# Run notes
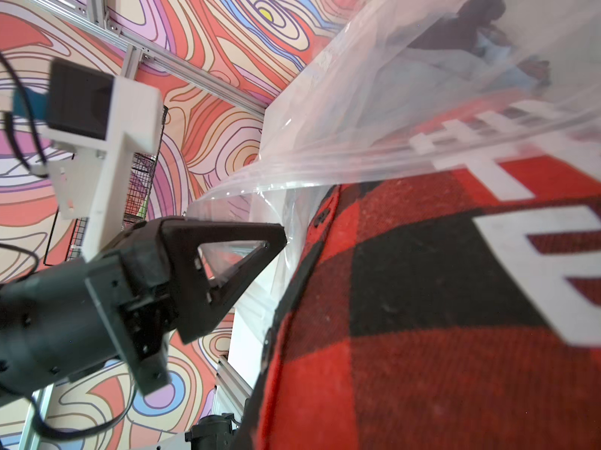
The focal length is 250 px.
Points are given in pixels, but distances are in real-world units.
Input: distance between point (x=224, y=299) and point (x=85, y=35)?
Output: Approximately 79.8 cm.
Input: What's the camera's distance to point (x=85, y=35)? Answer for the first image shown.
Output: About 59.1 cm.
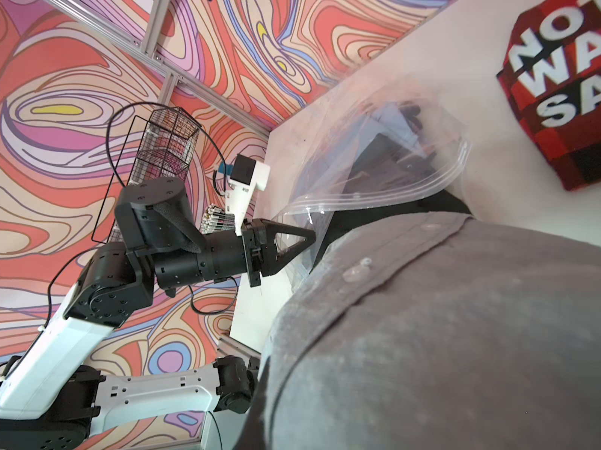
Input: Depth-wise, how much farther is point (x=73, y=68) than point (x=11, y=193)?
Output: About 9.6 cm.
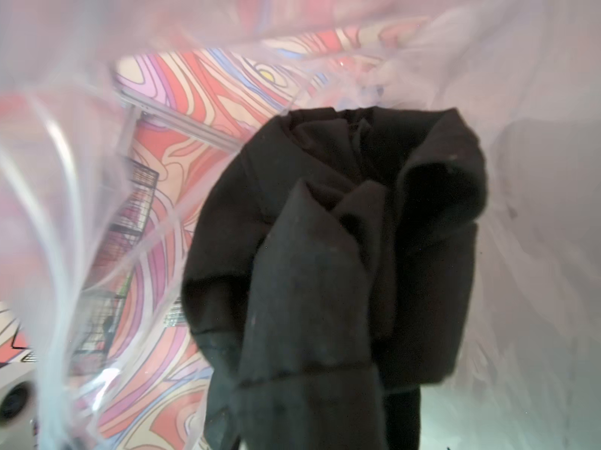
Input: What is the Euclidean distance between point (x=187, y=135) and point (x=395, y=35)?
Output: ~55.1 cm
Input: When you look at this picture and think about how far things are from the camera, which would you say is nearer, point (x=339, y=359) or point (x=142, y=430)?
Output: That's point (x=339, y=359).
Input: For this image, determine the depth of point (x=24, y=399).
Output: Roughly 16.3 cm from the viewpoint.
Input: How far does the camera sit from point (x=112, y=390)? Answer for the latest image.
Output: Point (x=112, y=390) sits about 53.9 cm away.
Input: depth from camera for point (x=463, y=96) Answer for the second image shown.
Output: Depth: 44.2 cm.
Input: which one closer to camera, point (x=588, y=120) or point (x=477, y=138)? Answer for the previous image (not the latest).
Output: Point (x=588, y=120) is in front.
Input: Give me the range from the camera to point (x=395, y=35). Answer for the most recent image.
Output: 39.5 cm from the camera.
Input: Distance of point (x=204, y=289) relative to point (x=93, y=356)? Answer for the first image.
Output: It comes to 6.3 cm.
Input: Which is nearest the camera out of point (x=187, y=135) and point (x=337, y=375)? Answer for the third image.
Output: That would be point (x=337, y=375).
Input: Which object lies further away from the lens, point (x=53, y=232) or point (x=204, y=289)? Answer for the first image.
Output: It would be point (x=53, y=232).
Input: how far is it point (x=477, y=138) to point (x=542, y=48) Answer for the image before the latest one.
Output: Just about 11.4 cm.
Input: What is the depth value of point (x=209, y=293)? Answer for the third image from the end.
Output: 16.1 cm or so.
